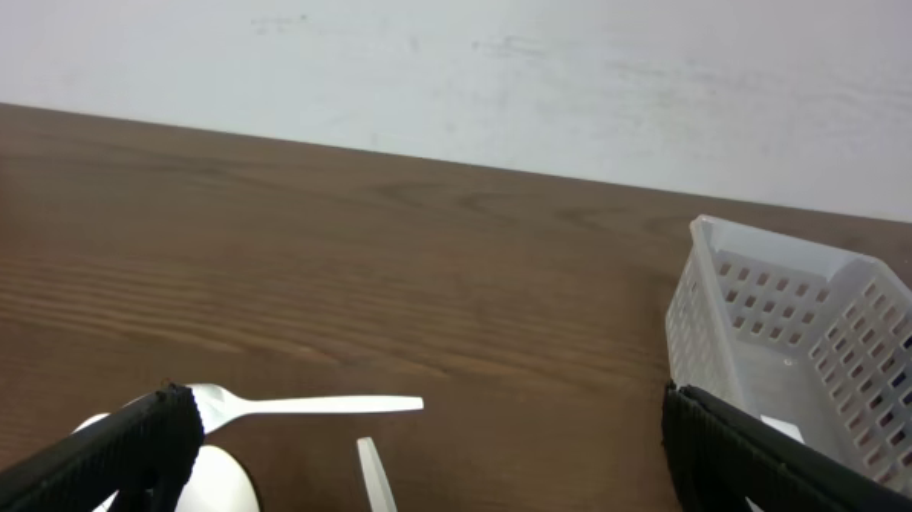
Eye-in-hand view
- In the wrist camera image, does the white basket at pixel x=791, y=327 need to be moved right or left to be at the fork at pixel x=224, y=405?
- left
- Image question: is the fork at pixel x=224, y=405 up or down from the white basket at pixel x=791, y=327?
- down
